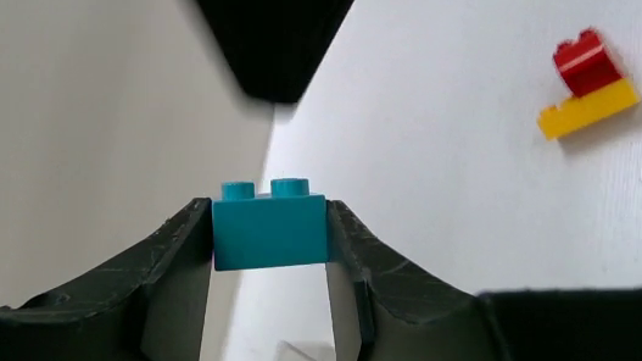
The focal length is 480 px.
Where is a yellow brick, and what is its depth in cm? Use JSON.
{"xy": [576, 114], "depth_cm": 34.6}
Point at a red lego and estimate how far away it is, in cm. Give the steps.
Location: (581, 60)
Opposite edges: (573, 42), (598, 88)
Size in the image = √((598 − 573)² + (88 − 42)²) = 52 px
True size ≈ 3.7 cm
Distance = focal length × true size / size in the image = 480 × 3.7 / 52 = 34.2 cm
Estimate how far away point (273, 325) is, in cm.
58.4
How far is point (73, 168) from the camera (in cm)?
53.0
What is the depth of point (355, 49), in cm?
59.7
